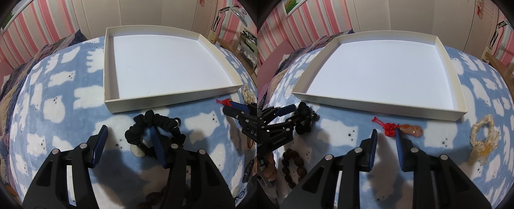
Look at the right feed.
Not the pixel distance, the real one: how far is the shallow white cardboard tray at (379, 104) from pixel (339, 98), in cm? ~5.4 cm
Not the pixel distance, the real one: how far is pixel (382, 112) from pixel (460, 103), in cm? ~11.9 cm
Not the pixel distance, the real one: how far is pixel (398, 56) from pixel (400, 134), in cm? ~17.8 cm
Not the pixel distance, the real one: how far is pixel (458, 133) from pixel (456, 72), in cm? ~14.0 cm
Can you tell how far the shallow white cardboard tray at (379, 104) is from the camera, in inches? 4.6 in, roughly.
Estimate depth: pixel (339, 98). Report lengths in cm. It's roughly 12.2 cm from the lens.
